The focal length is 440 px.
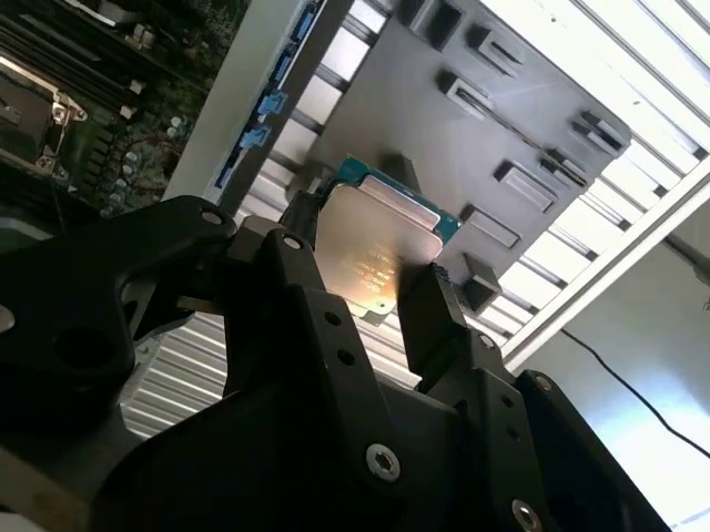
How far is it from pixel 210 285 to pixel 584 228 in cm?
39.8

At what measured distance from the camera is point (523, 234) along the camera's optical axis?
403 mm

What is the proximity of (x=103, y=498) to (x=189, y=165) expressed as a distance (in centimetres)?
16.9

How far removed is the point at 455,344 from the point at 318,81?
0.28m

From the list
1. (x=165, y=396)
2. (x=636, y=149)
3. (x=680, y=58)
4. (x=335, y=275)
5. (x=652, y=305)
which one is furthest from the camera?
(x=652, y=305)

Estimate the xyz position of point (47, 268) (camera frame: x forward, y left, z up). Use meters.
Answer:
(0.070, 0.049, -0.001)

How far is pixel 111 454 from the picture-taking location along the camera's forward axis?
0.06m

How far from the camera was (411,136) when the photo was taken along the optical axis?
35.8 cm

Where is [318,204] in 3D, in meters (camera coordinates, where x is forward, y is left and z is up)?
(0.140, 0.011, 0.019)

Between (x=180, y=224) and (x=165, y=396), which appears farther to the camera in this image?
(x=165, y=396)

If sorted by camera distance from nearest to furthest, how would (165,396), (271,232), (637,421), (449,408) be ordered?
(449,408) → (271,232) → (165,396) → (637,421)

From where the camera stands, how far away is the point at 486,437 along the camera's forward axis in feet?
0.26

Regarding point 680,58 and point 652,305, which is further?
point 652,305

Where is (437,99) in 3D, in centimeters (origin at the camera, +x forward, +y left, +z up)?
(34.3, -6.5, 13.0)

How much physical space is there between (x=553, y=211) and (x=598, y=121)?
0.09 metres

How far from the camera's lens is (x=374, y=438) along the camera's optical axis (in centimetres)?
6.5

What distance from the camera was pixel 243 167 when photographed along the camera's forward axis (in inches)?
14.06

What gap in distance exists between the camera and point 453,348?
0.401ft

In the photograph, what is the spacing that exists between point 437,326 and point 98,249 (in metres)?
0.09

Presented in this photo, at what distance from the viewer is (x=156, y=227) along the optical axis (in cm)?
9.3

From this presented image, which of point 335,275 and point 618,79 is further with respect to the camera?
point 618,79

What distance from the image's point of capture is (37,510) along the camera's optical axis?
5.6 centimetres

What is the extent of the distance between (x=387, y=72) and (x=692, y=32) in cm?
23.1
